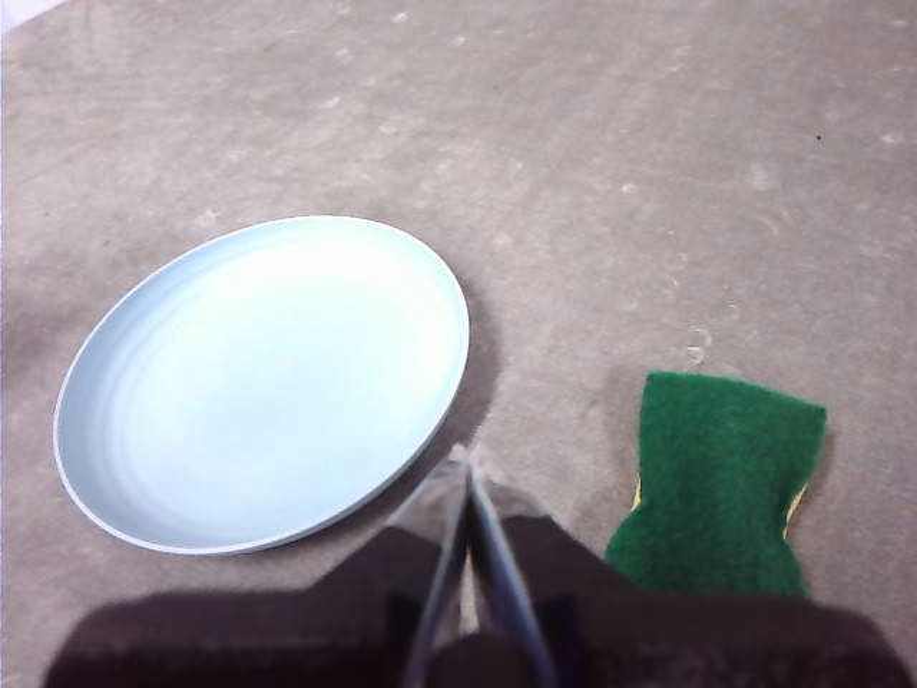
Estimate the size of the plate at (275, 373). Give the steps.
Actual size: about 19.4 cm
Edge pixels: (65, 484), (459, 287)
Size in pixels = sqrt((459 - 65)^2 + (484 - 287)^2) = 441 px
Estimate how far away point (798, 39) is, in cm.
47.1
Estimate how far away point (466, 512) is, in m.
0.113
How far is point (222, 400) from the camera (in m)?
0.321
